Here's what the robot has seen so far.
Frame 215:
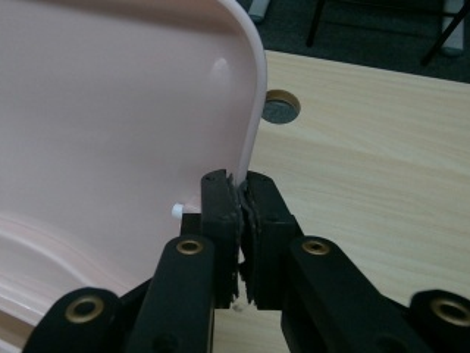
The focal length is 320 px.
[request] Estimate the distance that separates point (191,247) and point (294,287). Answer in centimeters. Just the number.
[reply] 2.5
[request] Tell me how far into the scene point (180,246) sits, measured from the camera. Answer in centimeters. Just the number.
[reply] 7.2
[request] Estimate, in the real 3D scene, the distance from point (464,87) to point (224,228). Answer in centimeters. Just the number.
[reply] 40.6
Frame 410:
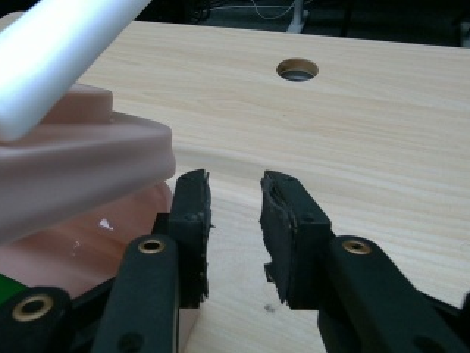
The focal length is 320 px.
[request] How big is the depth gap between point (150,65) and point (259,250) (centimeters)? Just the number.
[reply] 16.5
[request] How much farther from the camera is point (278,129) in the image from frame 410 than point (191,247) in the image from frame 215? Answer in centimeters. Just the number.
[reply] 25.8
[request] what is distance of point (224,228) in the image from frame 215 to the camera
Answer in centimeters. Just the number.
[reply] 7.9
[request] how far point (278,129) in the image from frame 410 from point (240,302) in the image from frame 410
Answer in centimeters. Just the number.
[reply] 17.7
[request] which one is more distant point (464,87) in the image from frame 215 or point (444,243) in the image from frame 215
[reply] point (464,87) in the image from frame 215
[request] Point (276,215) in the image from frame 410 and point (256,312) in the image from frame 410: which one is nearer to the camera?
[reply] point (276,215) in the image from frame 410
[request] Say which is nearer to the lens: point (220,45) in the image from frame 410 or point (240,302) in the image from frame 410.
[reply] point (240,302) in the image from frame 410
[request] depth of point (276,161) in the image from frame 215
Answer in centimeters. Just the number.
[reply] 33.3
